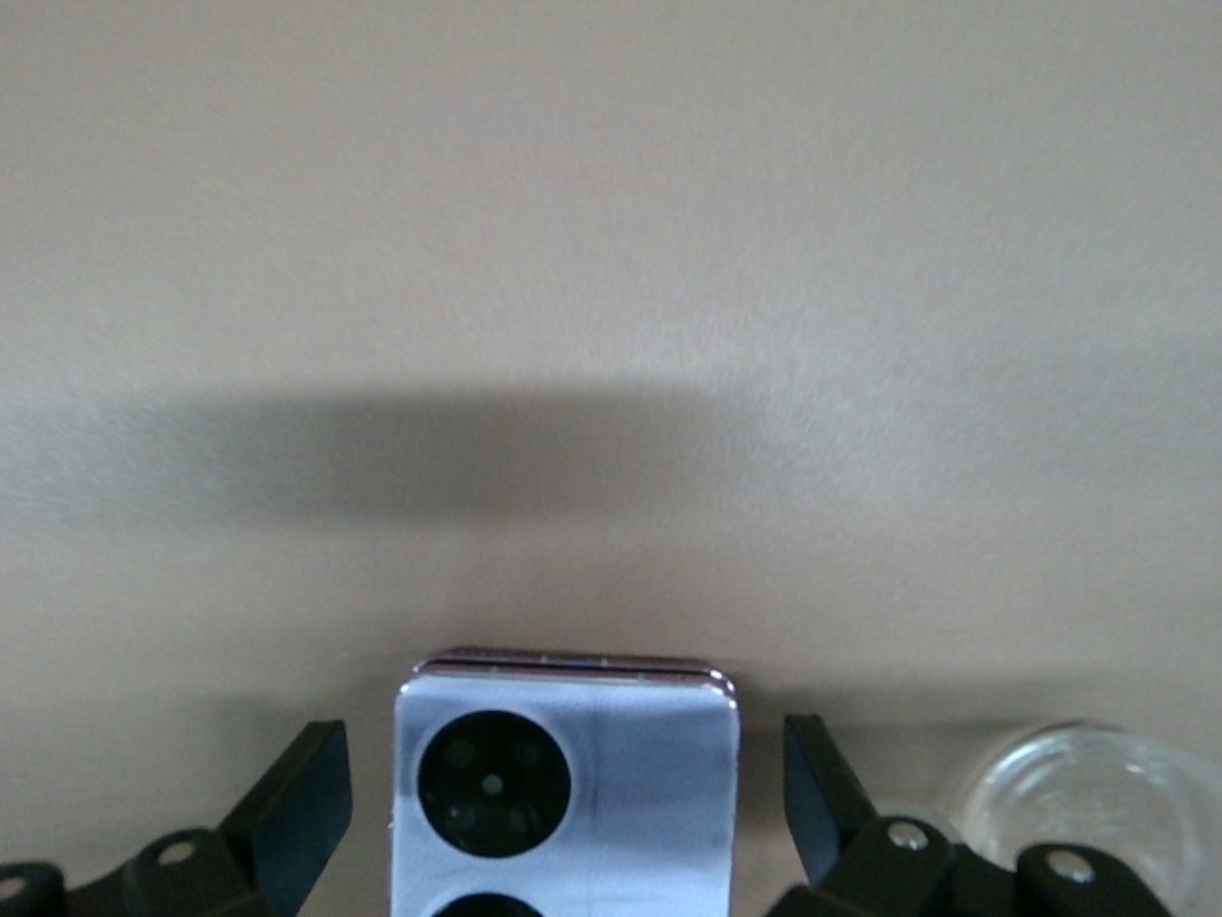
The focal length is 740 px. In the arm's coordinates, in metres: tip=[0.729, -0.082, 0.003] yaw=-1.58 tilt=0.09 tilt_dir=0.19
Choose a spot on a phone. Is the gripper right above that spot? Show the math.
Phone: pixel (566, 782)
Where the gripper would land: (566, 730)
Offset right in the image ≈ 0.000 m
Offset up in the image ≈ -0.010 m
Image right, in the arm's axes = (cos(yaw), sin(yaw)) = (cos(-1.58), sin(-1.58)) = (-0.009, -1.000)
Image up, in the arm's axes = (-sin(yaw), cos(yaw)) = (1.000, -0.009)
Move = offset right × image right + offset up × image up = 0.000 × (-0.009, -1.000) + (-0.010) × (1.000, -0.009) = (-0.010, 0.000) m
Goal = tip + move = (0.729, -0.082) + (-0.010, 0.000) = (0.719, -0.082) m
Length of the move = √((-0.010)² + 0.000²) = 0.010 m
Lined up (within 0.02 m)? 0.010 < 0.02, so yes
